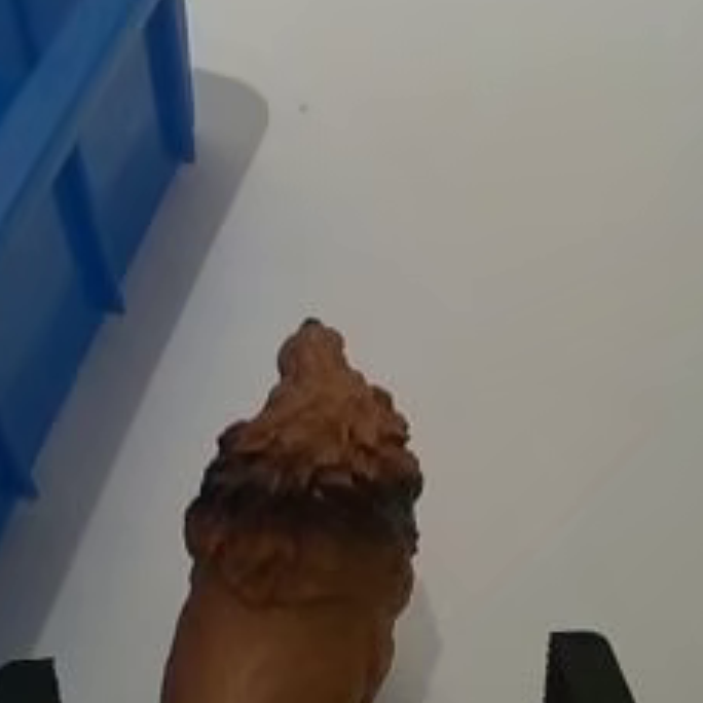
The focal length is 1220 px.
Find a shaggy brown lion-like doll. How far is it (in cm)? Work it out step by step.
Location: (291, 621)
Edges: (176, 628), (382, 679)
Span in the image = √((382 − 176)² + (679 − 628)²) = 212 px
True span ≈ 3.1 cm
Distance = focal length × true span ÷ span in the image = 1220 × 3.1 ÷ 212 = 17.8 cm
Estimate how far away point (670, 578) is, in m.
0.23
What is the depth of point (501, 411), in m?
0.25
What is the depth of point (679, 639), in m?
0.22
